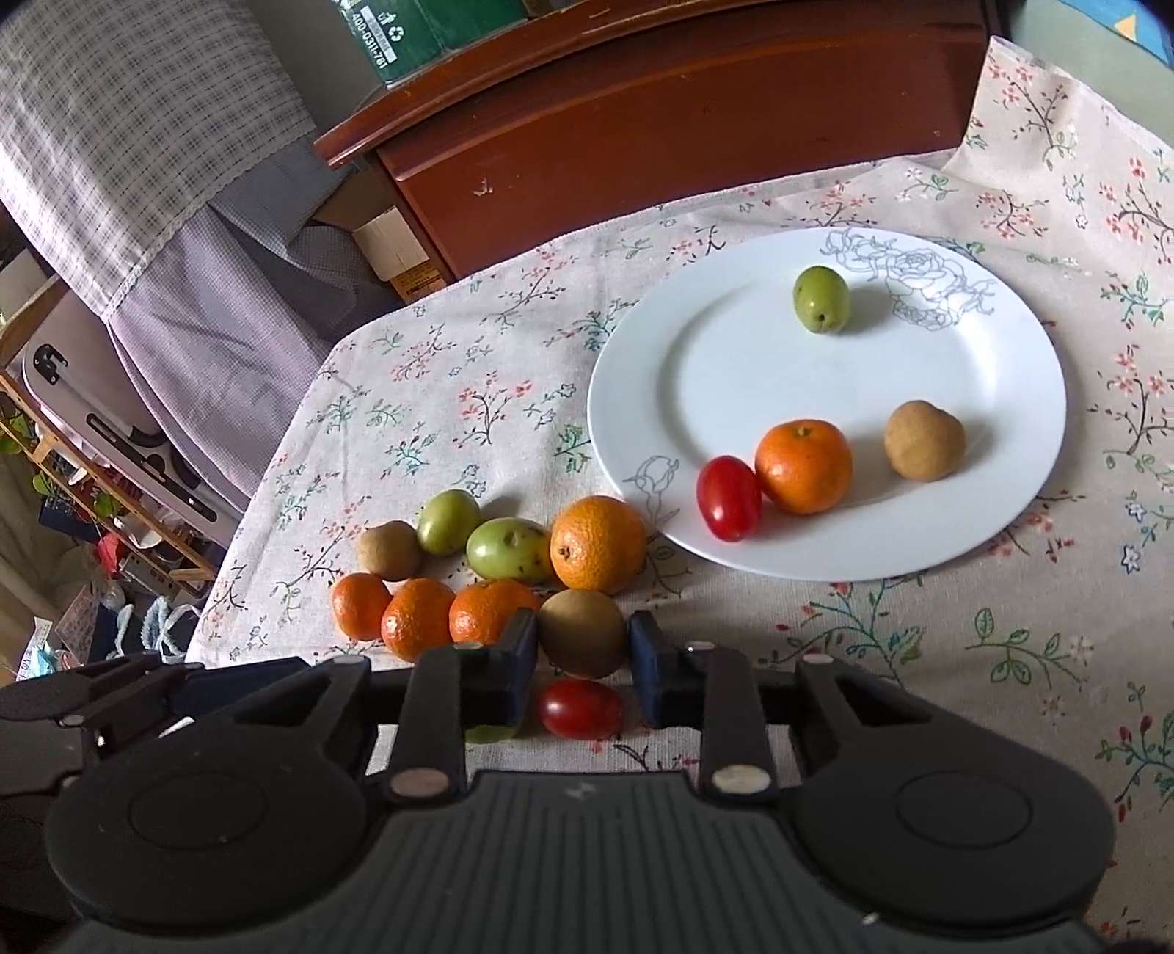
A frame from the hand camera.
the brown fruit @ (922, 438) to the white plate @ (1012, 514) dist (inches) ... 1.5
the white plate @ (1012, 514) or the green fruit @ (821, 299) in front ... white plate
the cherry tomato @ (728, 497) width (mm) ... 21
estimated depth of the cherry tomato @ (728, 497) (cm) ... 16.2
